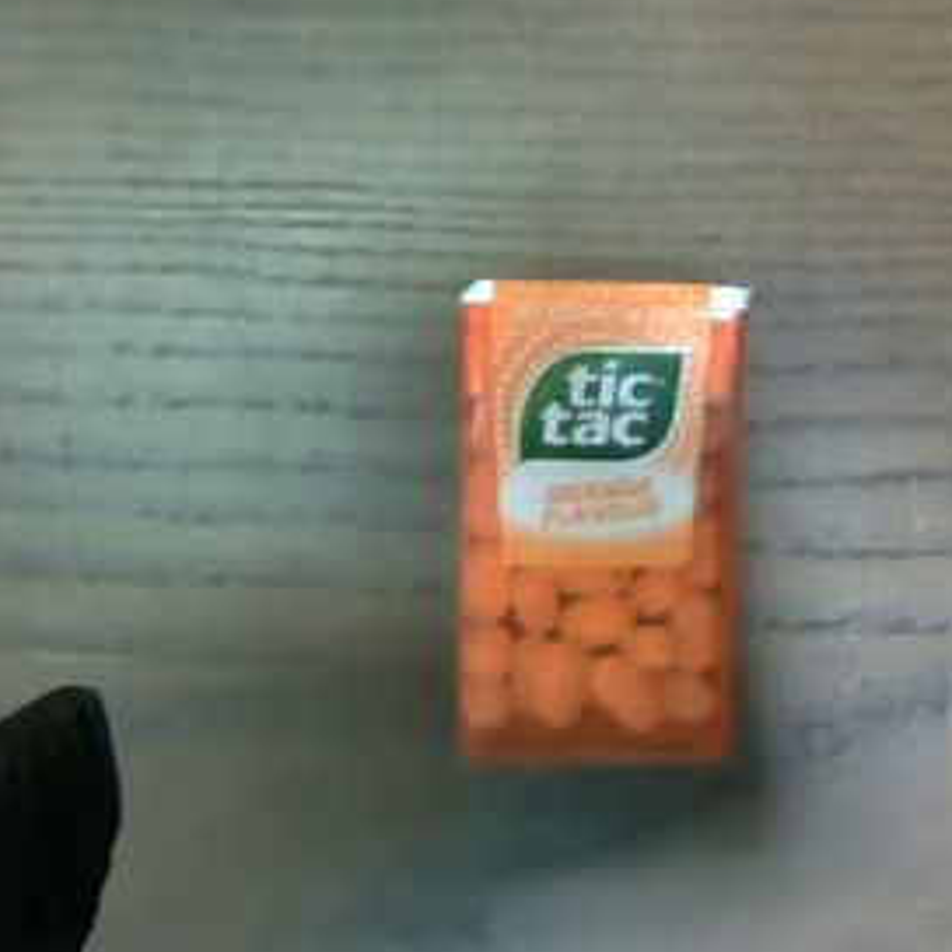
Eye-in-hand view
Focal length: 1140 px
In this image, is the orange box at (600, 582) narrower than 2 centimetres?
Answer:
No.
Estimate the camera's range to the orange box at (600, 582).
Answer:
Maybe 6.1 inches.
